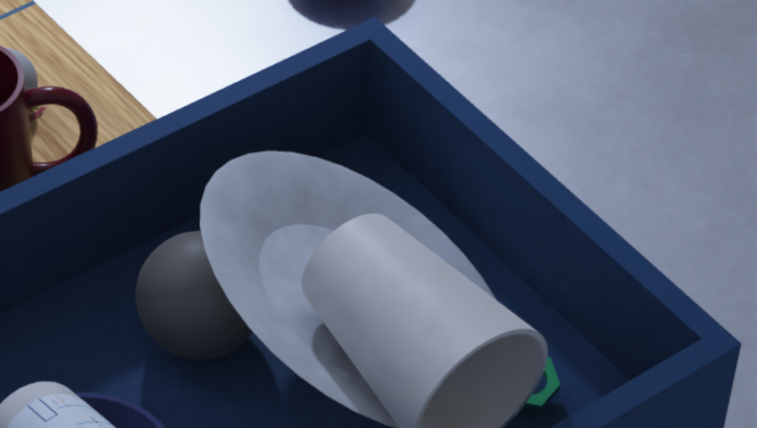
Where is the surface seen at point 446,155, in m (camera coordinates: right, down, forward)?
(0.037, -0.032, 1.304)

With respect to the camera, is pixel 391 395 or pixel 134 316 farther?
pixel 134 316

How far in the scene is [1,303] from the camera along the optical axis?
4.132 feet

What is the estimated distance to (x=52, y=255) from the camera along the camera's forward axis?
4.139 feet

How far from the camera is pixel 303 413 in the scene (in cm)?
122.3

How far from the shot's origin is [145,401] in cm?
122.5

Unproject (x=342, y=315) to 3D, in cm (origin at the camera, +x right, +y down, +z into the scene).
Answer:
(-1.7, 4.9, 114.9)

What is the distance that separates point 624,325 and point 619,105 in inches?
8.34

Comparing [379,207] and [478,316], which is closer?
[478,316]

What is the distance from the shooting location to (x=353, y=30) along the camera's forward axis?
132.4 cm

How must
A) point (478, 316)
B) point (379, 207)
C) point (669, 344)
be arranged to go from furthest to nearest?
point (379, 207)
point (669, 344)
point (478, 316)

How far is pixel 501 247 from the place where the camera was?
1.298 meters

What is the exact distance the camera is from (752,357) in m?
1.263

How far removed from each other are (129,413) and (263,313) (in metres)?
0.090

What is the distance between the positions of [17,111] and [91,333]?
12.4cm

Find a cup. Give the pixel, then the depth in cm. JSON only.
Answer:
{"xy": [421, 329], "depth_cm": 111.6}

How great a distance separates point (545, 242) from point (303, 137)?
164 mm

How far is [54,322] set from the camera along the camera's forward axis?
4.139 feet
